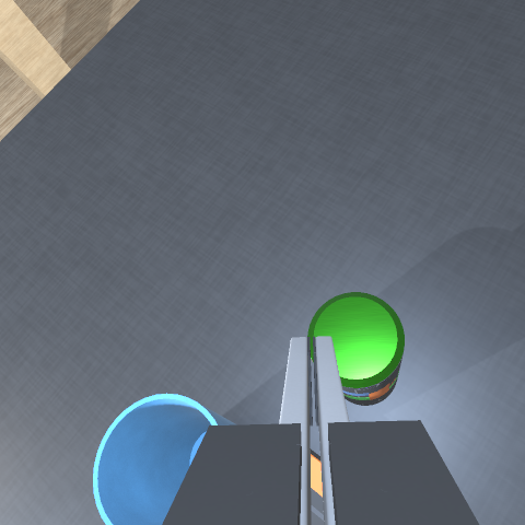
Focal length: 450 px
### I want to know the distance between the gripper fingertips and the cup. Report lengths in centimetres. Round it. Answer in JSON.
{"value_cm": 21}

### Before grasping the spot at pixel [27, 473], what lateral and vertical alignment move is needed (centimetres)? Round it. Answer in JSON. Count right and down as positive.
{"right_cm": -24, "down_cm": 16}

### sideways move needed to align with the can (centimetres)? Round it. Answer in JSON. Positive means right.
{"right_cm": 3}

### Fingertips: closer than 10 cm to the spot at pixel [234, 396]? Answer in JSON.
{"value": false}

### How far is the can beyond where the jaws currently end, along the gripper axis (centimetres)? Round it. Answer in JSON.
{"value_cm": 8}

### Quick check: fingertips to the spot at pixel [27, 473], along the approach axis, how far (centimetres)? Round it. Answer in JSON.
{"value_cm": 21}

